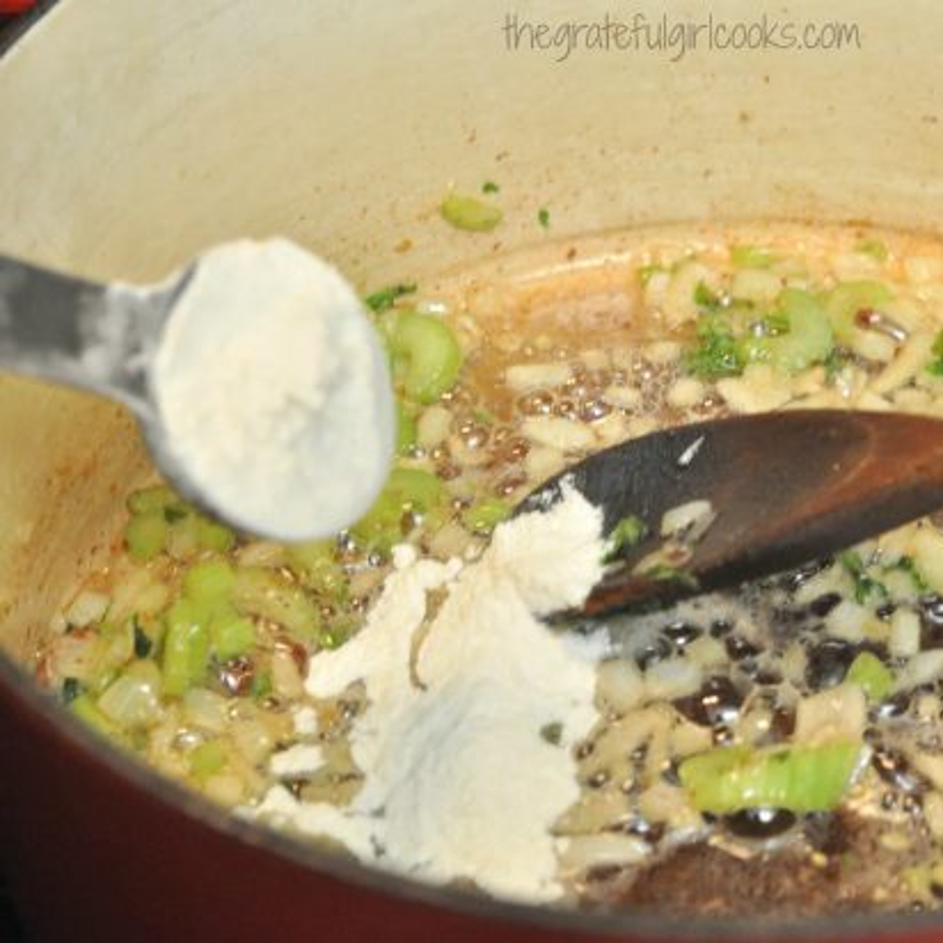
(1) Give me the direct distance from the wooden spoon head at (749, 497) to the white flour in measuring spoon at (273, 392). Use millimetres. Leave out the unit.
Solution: 93
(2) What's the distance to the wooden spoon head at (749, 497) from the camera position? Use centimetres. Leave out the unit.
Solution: 39.6
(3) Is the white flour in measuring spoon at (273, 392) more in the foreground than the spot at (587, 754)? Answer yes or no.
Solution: yes
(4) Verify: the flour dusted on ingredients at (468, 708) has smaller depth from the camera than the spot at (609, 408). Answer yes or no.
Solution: yes
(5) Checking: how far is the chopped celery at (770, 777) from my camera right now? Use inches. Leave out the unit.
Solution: 15.1
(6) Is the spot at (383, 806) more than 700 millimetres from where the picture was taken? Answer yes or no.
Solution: no
